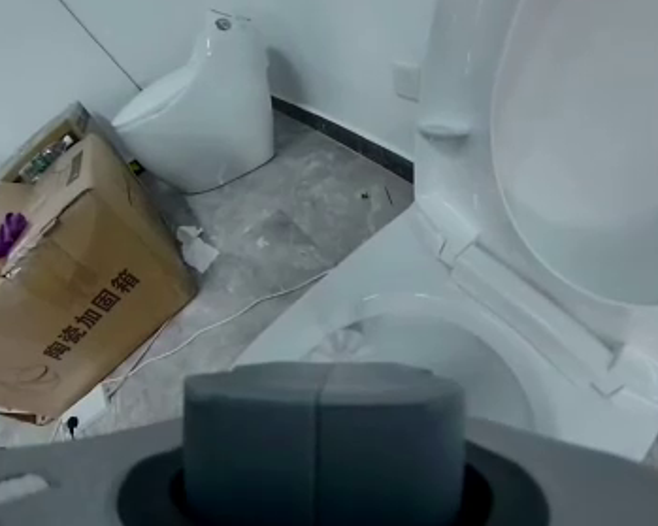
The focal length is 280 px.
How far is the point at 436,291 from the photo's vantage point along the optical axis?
0.301m

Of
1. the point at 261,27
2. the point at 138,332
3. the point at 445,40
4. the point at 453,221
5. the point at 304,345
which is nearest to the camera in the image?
the point at 445,40

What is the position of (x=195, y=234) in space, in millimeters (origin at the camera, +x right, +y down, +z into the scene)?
(-516, -109, 1031)

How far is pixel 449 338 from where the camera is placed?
364mm

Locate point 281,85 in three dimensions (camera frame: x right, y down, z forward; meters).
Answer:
(-0.238, -0.894, 1.286)

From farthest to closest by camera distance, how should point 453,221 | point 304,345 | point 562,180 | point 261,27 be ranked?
1. point 261,27
2. point 304,345
3. point 453,221
4. point 562,180

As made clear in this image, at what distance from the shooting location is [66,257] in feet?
1.727

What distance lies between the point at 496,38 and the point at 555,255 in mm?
186

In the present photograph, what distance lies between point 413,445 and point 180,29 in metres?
1.808

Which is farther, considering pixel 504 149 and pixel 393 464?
pixel 504 149

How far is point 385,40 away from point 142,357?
117.6 cm

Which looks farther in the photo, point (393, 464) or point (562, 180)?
point (562, 180)

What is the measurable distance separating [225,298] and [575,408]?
855 mm

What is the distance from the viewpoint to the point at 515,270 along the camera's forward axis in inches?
9.71

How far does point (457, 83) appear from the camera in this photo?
19.9cm

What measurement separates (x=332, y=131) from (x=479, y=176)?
1.090m

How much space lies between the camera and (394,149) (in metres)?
0.938

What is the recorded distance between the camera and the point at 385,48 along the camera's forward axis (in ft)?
2.186

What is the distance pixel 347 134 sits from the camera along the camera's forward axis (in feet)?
3.660

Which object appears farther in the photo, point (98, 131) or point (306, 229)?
point (98, 131)

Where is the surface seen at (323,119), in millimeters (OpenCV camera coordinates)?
(-25, -640, 1187)

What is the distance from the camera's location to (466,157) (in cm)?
23.3

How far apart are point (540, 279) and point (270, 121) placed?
114.9cm
